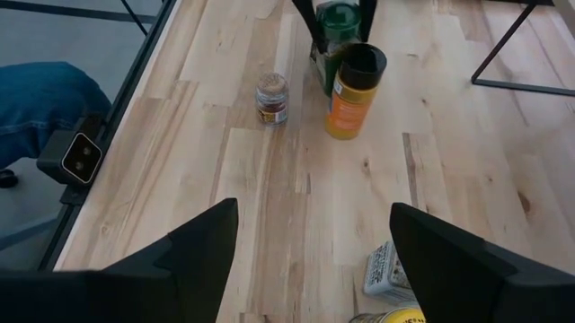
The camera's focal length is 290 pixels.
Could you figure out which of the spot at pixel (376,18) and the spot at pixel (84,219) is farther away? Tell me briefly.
the spot at pixel (376,18)
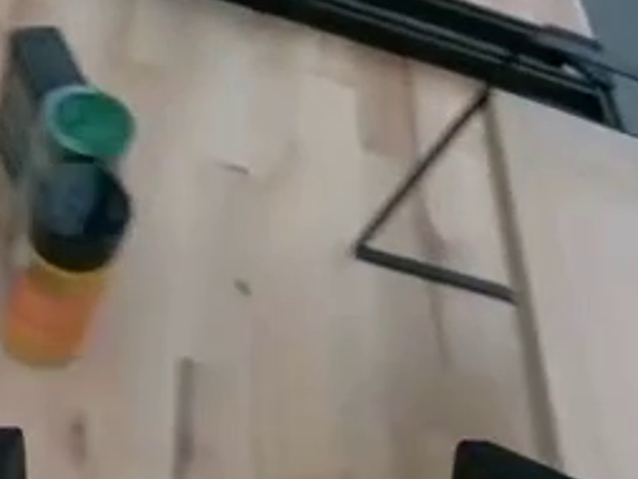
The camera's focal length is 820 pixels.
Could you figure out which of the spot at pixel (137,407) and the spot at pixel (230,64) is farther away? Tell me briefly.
the spot at pixel (230,64)
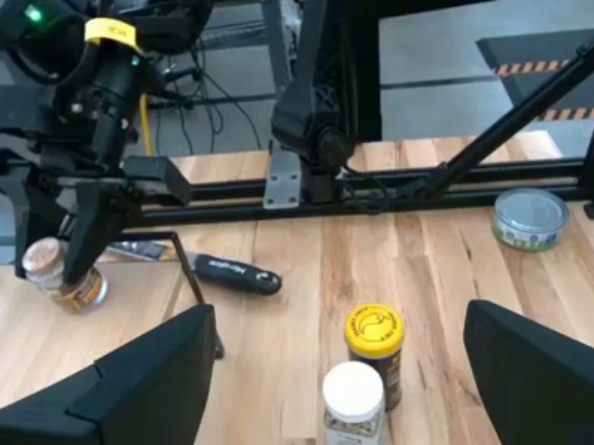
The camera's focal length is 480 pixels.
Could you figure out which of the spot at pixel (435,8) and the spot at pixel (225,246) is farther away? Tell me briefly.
the spot at pixel (435,8)
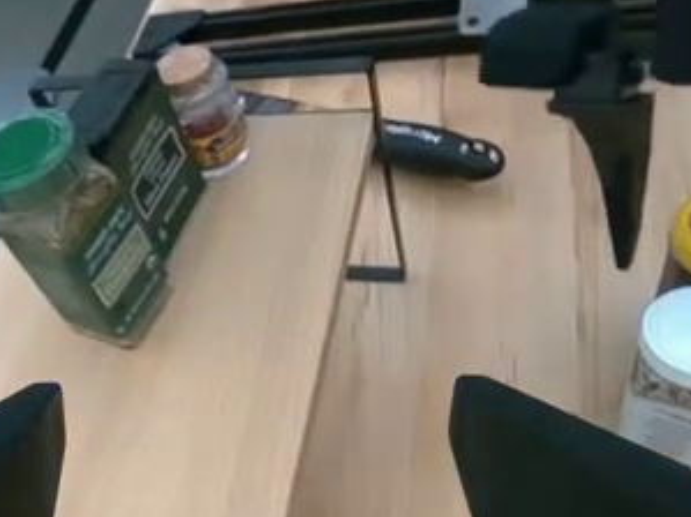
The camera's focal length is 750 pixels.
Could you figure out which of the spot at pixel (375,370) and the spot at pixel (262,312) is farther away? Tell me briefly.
the spot at pixel (375,370)
